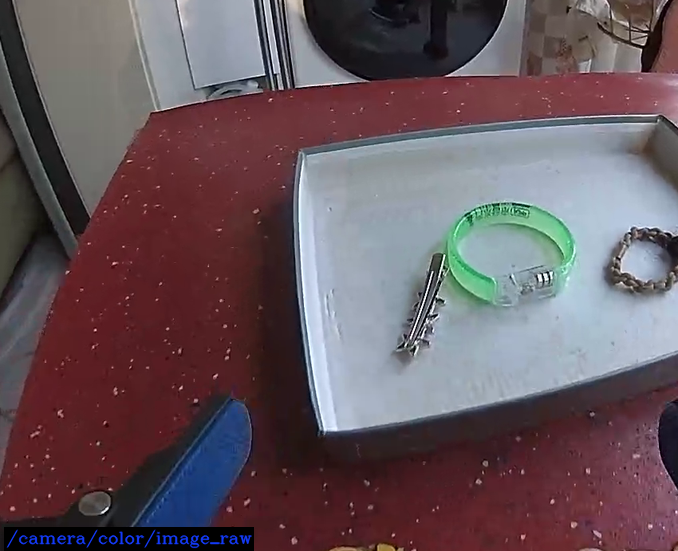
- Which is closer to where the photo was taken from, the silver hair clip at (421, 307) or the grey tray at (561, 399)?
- The grey tray
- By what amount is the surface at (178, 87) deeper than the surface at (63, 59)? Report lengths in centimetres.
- 25.0 cm
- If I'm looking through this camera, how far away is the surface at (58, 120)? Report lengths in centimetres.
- 88.7 cm
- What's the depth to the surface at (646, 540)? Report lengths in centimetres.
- 15.5 cm
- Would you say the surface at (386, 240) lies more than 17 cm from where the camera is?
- Yes
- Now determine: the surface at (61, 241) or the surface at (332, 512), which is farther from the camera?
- The surface at (61, 241)
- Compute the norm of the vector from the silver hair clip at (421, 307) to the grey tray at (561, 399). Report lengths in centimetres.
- 9.0 cm
